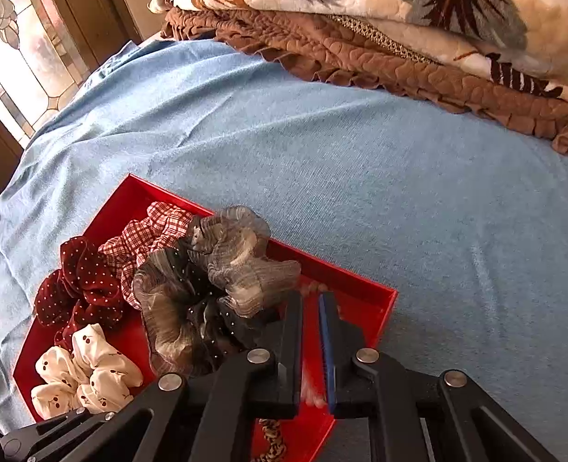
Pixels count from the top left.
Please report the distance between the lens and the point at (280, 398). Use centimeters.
The point at (280, 398) has a depth from the camera of 6.6 centimeters.
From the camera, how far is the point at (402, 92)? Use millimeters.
The camera is separated from the point at (402, 92) by 266 millimeters.
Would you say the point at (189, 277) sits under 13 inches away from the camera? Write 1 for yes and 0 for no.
1
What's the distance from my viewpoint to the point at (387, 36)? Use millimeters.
The distance between the lens and the point at (387, 36) is 230 millimeters.
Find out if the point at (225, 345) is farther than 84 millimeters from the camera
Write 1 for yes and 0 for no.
1
